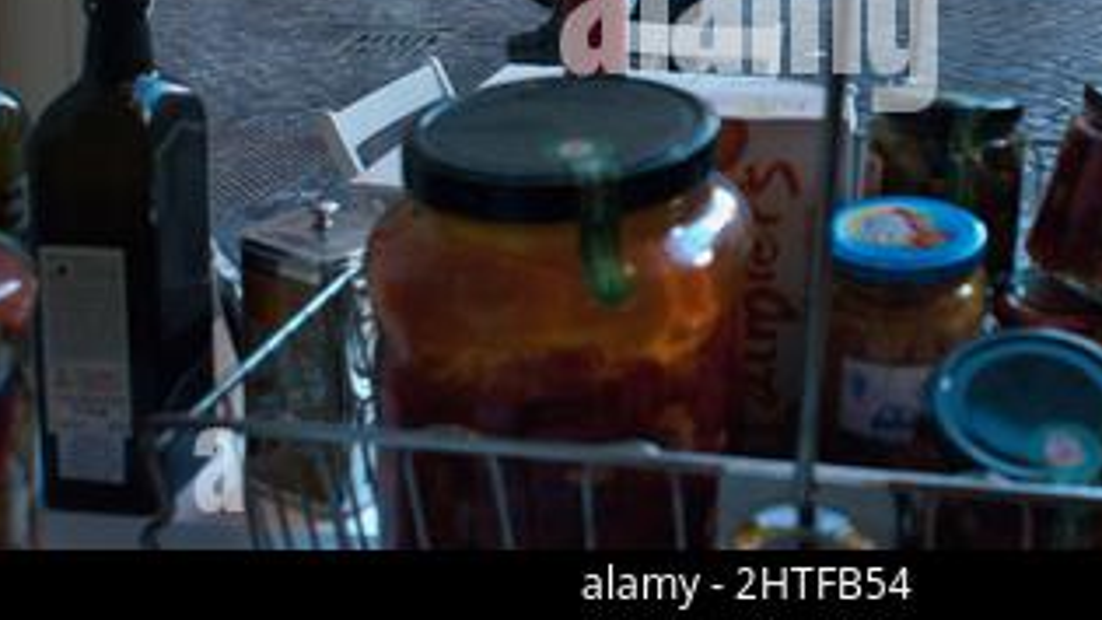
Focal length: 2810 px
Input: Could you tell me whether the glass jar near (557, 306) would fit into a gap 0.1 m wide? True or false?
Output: False.
